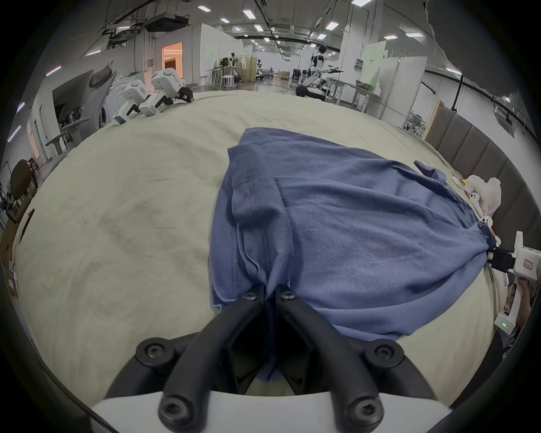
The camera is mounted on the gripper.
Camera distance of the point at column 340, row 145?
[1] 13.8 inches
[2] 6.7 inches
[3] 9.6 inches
[3]

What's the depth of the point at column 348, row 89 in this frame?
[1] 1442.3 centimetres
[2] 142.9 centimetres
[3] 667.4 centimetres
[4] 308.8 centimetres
[4]

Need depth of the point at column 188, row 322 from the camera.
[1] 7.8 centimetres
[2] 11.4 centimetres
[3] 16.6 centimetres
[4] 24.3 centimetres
[1]

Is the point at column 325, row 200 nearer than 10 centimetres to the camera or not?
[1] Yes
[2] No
[2]

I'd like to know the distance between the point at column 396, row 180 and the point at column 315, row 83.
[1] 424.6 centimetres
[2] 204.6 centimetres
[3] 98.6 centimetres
[1]

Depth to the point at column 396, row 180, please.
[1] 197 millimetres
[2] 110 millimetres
[1]

